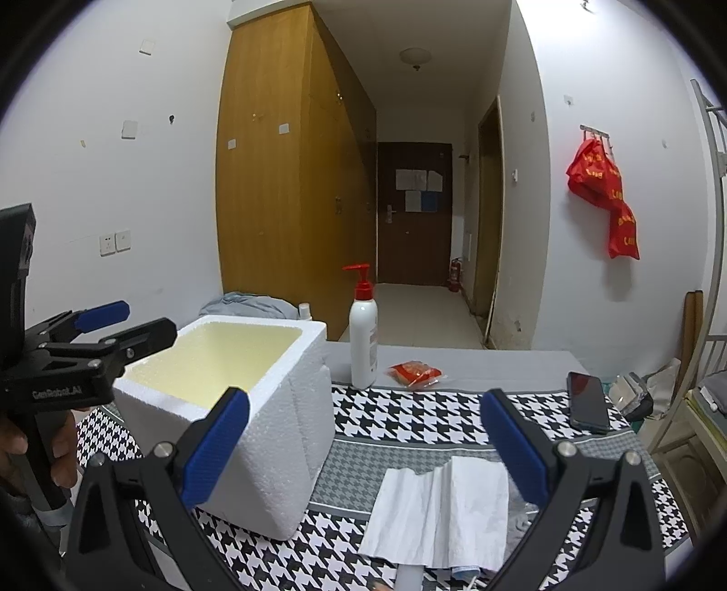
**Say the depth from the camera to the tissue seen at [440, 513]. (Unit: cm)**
20.4 cm

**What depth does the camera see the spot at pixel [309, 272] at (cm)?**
163.6 cm

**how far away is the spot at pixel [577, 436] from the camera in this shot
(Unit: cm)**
28.9 cm

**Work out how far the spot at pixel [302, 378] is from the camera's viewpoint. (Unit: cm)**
23.0 cm

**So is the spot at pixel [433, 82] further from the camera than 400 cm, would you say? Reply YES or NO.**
NO

